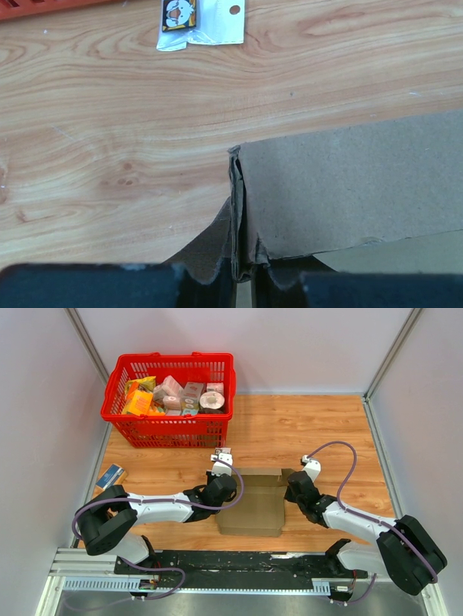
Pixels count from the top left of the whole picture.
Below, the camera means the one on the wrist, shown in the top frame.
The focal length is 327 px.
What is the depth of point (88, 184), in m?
0.219
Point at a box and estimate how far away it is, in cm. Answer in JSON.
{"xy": [405, 178], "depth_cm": 7.7}
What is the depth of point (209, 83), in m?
0.231
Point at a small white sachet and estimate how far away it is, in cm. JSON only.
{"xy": [201, 13], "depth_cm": 23.6}
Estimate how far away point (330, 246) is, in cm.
7.4
